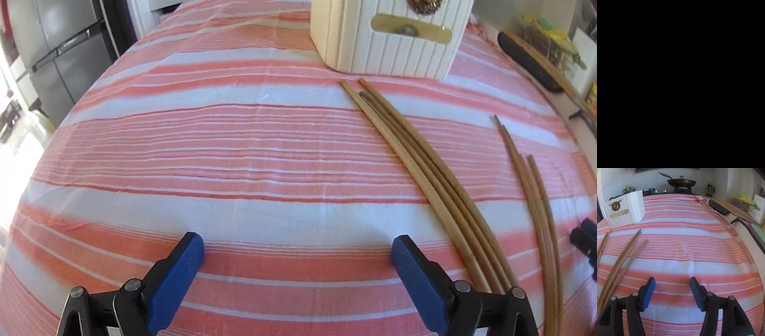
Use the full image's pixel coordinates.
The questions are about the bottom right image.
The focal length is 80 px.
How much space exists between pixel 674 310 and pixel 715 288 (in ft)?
0.237

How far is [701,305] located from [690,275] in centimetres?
6.4

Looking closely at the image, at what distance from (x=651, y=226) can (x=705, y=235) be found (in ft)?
0.540

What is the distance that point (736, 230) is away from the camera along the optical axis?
225mm

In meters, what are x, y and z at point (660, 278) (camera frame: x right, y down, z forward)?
(-0.032, 0.042, 0.120)

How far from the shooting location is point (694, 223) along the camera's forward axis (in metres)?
0.248

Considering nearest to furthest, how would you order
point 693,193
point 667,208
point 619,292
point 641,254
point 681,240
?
point 619,292, point 641,254, point 681,240, point 667,208, point 693,193

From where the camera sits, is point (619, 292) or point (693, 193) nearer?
point (619, 292)

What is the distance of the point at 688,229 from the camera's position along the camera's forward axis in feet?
0.727

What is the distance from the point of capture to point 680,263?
0.468 ft

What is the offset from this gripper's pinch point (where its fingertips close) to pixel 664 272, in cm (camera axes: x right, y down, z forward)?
(-1.4, -1.1, 0.1)

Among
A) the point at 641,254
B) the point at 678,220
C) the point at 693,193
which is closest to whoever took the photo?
the point at 641,254

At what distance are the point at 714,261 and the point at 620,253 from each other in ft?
0.691

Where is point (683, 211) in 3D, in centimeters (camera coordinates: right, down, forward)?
(1.8, -19.0, 33.4)

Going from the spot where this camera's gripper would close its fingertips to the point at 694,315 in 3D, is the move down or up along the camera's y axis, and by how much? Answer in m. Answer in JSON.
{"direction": "down", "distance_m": 0.041}

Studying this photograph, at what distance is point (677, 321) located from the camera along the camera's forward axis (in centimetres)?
7.5

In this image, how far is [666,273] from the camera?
12.7cm

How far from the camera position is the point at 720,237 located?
207mm

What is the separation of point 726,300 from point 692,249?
120 mm

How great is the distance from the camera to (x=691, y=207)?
0.391m

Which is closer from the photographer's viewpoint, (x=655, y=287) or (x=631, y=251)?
(x=655, y=287)

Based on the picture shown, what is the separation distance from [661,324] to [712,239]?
20.8cm

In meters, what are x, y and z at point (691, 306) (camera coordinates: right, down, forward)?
(0.017, 0.076, 0.092)

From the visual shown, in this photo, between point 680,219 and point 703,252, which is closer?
point 703,252

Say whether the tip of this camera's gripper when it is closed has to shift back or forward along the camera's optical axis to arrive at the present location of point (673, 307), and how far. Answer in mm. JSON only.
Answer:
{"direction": "back", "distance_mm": 36}

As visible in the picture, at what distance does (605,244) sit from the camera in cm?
16.6

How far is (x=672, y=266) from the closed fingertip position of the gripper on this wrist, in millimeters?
22
